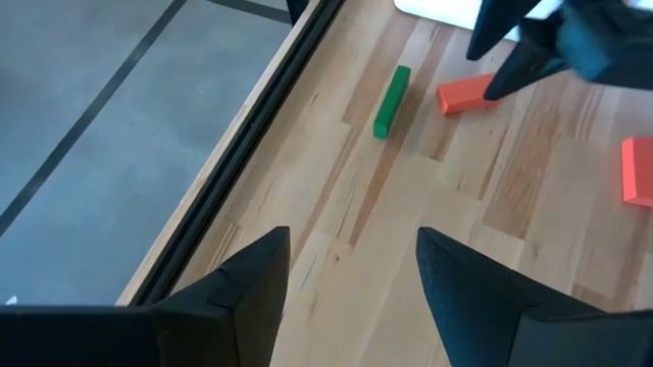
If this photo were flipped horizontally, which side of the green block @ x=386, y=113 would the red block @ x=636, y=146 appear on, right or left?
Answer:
left
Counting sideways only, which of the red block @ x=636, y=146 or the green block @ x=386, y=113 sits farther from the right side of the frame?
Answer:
the green block
